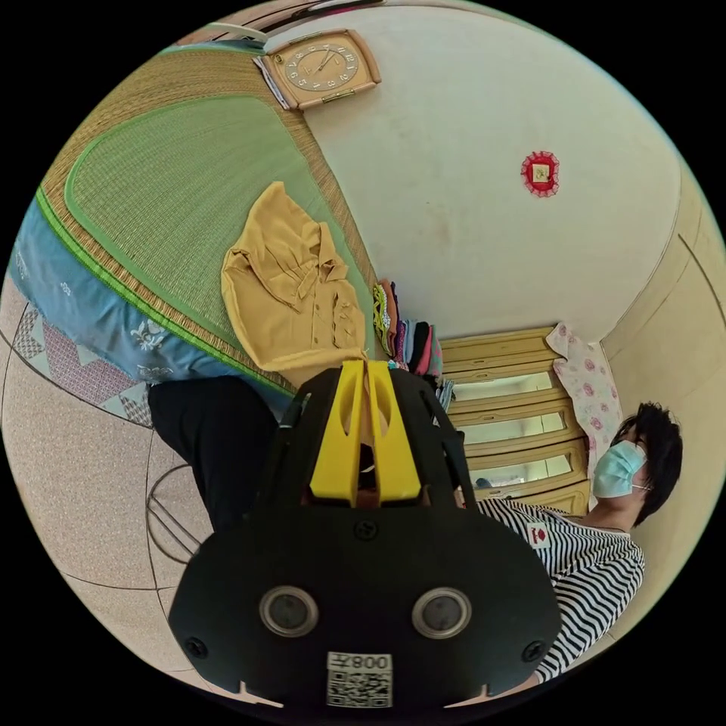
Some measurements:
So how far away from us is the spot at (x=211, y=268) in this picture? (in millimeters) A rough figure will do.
approximately 326 mm

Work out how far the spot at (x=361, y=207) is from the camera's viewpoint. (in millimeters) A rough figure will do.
approximately 1058 mm

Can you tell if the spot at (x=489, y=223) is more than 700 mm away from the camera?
yes

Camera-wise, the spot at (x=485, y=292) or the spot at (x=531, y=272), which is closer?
the spot at (x=531, y=272)

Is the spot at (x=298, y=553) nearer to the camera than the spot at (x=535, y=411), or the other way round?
the spot at (x=298, y=553)

